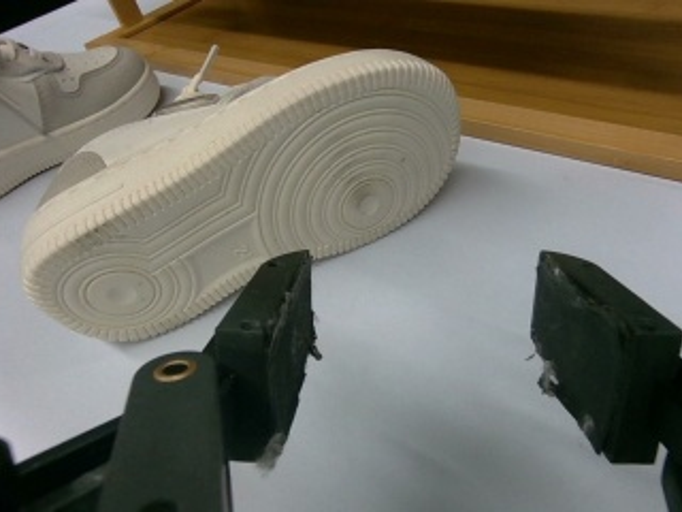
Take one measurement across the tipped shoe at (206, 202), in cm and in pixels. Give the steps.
True span ~ 15.7 cm
Edges: (24, 281), (455, 95)
Apparent span = sqrt((455 - 24)**2 + (281 - 95)**2) = 469 px
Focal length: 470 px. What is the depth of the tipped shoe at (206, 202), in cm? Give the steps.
Depth = focal length * true span / apparent span = 470 * 15.7 / 469 = 15.7 cm
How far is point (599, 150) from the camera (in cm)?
20.9
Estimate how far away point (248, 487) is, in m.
0.136
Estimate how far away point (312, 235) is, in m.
0.179
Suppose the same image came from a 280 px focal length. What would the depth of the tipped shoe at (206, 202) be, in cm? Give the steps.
Depth = focal length * true span / apparent span = 280 * 15.7 / 469 = 9.4 cm
